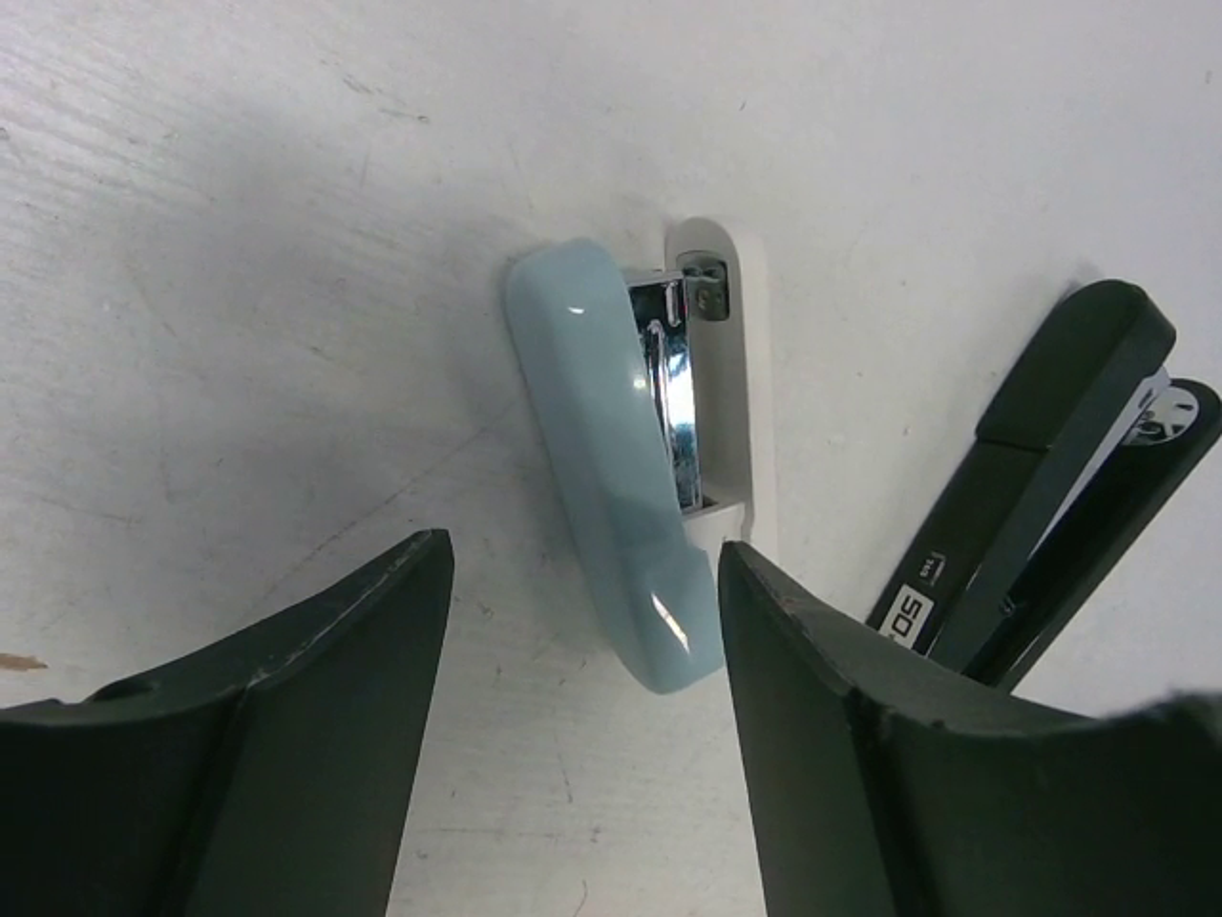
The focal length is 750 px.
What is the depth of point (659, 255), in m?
0.173
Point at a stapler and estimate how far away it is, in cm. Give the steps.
Location: (1089, 434)
Endpoints: (976, 433), (1124, 551)
Span in pixels = √((1124 − 976)² + (551 − 433)²) = 189 px
Real span ≈ 6.0 cm
Distance from the camera = focal length × real span ÷ span in pixels = 750 × 6.0 ÷ 189 = 23.8 cm
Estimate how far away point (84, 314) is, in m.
0.126
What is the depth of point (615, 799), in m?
0.209
